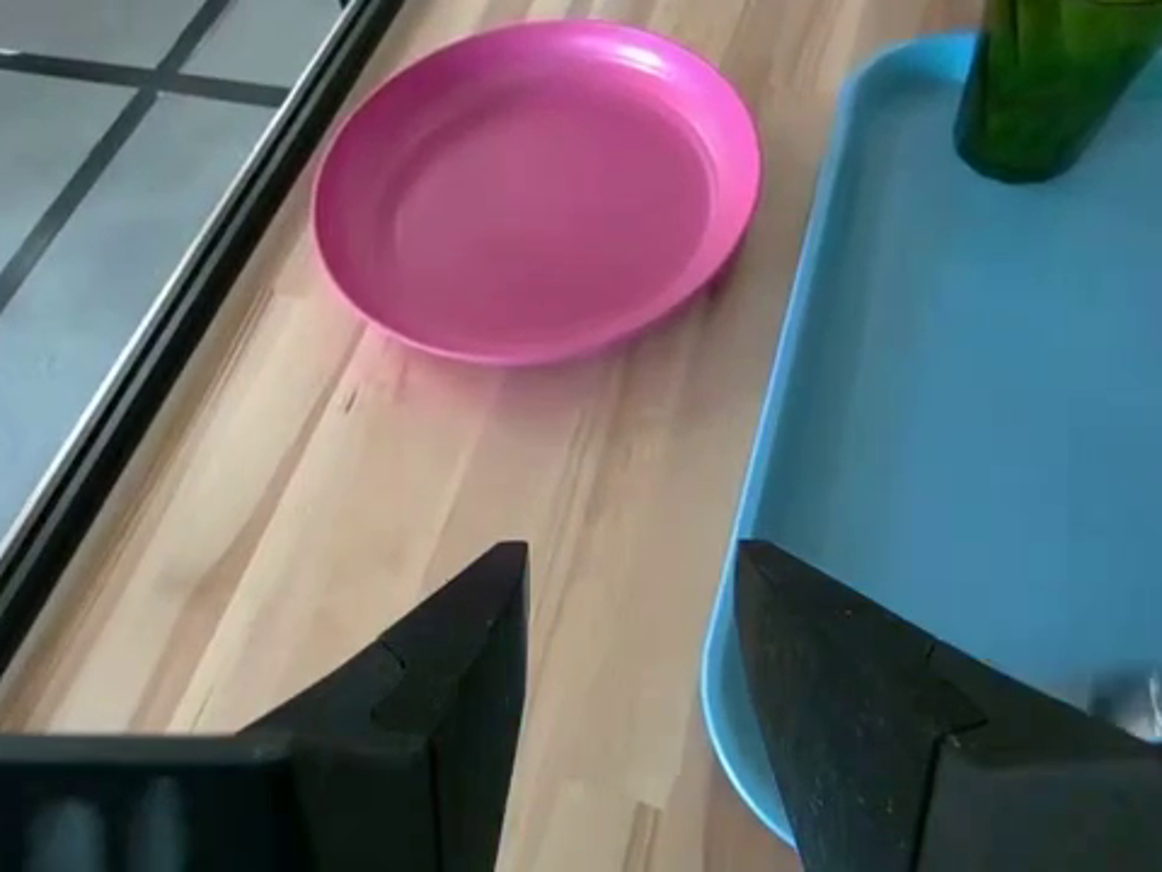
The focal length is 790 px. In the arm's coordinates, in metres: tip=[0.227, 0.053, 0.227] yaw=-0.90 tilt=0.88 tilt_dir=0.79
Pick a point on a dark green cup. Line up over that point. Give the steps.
Dark green cup: at (1066, 49)
Where the gripper would land: (684, 783)
Offset right in the image: about 0.198 m
Offset up in the image: about 0.293 m
Image right, in the arm's axes = (cos(yaw), sin(yaw)) = (cos(-0.90), sin(-0.90)) = (0.622, -0.783)
Image up, in the arm's axes = (-sin(yaw), cos(yaw)) = (0.783, 0.622)
Move = offset right * image right + offset up * image up = 0.198 * (0.622, -0.783) + 0.293 * (0.783, 0.622) = (0.353, 0.027) m
Target = tip + move = (0.227, 0.053) + (0.353, 0.027) = (0.580, 0.080) m
Distance to move = sqrt(0.353^2 + 0.027^2) = 0.354 m
Already lined up (within 0.02 m)? 0.354 >= 0.02, so no
